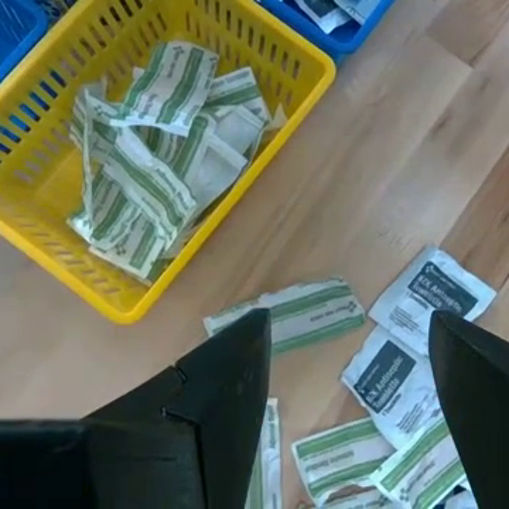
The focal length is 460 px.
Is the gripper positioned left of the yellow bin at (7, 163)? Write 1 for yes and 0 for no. 0
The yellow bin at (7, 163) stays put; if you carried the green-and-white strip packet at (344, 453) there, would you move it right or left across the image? left
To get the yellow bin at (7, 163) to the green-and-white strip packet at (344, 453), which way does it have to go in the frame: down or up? down
